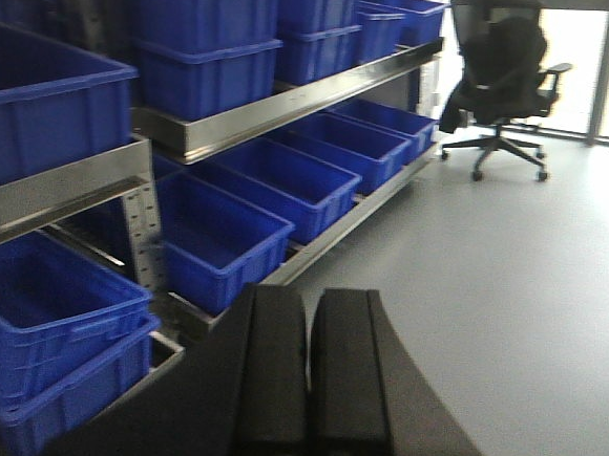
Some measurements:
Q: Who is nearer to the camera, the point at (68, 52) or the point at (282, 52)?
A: the point at (68, 52)
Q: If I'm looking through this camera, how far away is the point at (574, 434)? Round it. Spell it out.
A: one hundred thirty-eight centimetres
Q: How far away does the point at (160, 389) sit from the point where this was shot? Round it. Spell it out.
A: eight centimetres
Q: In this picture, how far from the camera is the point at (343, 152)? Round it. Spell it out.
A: two hundred seventeen centimetres
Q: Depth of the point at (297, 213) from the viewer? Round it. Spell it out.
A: one hundred seventy-two centimetres
